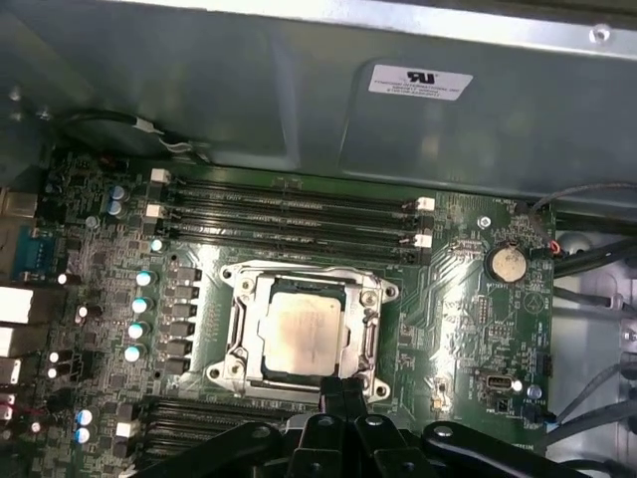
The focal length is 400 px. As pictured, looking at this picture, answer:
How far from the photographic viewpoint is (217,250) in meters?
0.228

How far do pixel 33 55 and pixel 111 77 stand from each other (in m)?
0.024

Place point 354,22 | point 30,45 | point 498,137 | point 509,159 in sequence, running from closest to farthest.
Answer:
point 354,22
point 30,45
point 498,137
point 509,159

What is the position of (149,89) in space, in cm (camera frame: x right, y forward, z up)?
(-6.6, 15.5, 6.1)

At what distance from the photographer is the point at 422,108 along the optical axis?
0.142 metres

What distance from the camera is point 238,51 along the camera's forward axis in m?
0.121

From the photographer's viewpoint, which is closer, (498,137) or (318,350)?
(498,137)

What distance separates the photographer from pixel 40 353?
21.7cm

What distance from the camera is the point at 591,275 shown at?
0.817ft

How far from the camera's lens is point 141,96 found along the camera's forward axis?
16.2 cm

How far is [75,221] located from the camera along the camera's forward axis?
22.8cm

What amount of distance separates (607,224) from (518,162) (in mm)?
115

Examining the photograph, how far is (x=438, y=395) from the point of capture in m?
0.222

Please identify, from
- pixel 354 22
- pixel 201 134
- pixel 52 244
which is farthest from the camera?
pixel 52 244

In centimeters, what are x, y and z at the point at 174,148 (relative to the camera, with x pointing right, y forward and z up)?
(-7.7, 21.6, 5.2)

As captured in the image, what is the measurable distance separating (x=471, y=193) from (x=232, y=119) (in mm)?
146

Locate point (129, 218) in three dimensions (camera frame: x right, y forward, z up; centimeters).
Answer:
(-10.8, 22.9, 1.4)

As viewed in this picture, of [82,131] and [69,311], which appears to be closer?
[82,131]

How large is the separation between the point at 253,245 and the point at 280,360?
0.066 meters

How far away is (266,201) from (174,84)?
93 millimetres

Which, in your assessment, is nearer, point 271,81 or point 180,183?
point 271,81

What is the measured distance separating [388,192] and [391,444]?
155mm

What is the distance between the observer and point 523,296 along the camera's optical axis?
0.229 m
